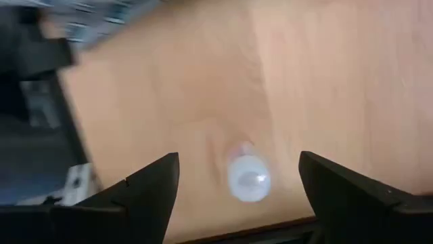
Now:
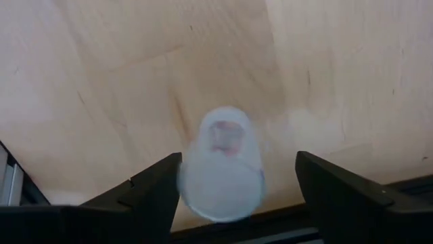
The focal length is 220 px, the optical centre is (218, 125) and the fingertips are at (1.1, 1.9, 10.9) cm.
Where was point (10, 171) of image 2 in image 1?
[85, 183]
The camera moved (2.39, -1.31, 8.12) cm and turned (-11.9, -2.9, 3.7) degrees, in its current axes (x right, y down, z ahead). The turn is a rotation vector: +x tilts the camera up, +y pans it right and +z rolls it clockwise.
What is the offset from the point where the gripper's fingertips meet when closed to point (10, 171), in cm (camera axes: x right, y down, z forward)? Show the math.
Same point in image 1: (85, 183)
Lens distortion: small
With the camera's turn undone = (85, 183) rotated by (11.9, 2.9, -3.7) degrees = (106, 143)
Shift in x = 106 - 10 = 96 px
Pixels from centre = 106 - 218 = -112 px
Depth = (focal length × move right - pixels from centre × move ahead) / shift = (220 × 2.39 - (-112) × 8.12) / 96 = (525.8 - (-909.44)) / 96 = 1435.24 / 96 = 15.0 cm
Right of the camera = (x - centre x) × depth / focal length = (10 - 218) × 15.0 / 220 = -14.2 cm
Down from the camera = (y - centre y) × depth / focal length = (171 - 125) × 15.0 / 220 = 3.1 cm
From the fingertips = (right, down, depth) - fingertips = (-14.2, 3.1, 15.0) - (1.1, 1.9, 10.9) = (-15.3, 1.2, 4.1) cm
If I closed now, would that point be between the fingertips? no
